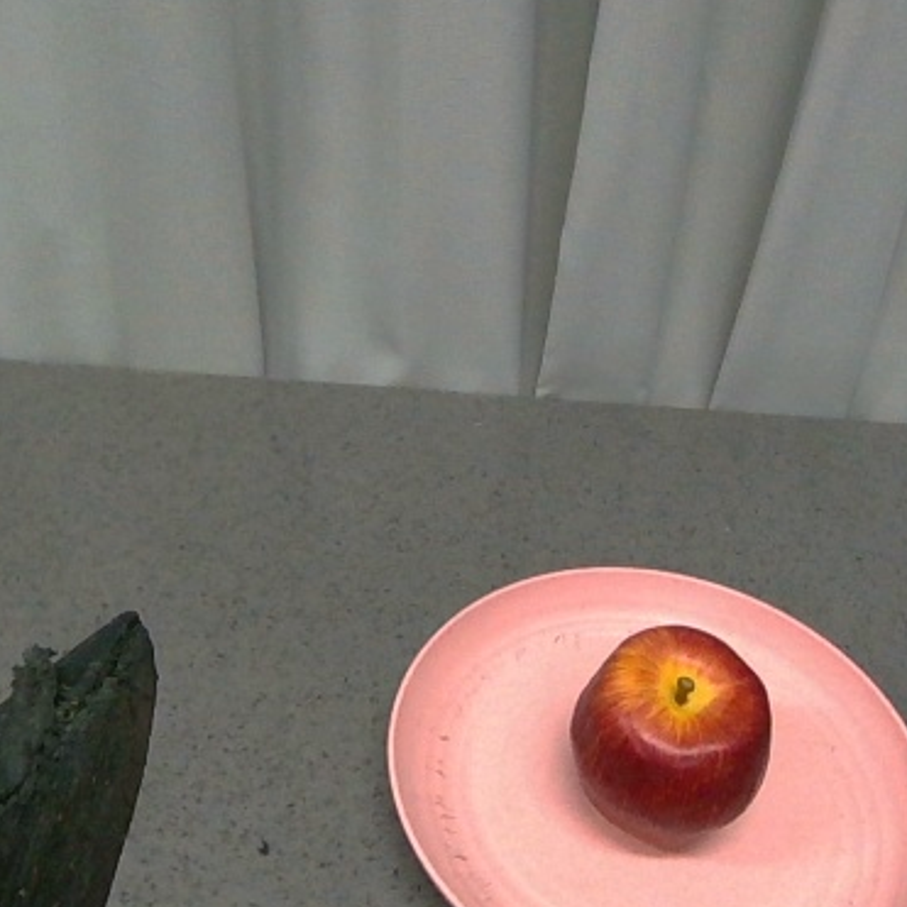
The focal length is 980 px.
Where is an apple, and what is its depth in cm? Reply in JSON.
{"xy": [671, 722], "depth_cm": 37.0}
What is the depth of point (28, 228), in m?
0.69
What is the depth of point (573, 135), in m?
0.64
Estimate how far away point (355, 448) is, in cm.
65.3
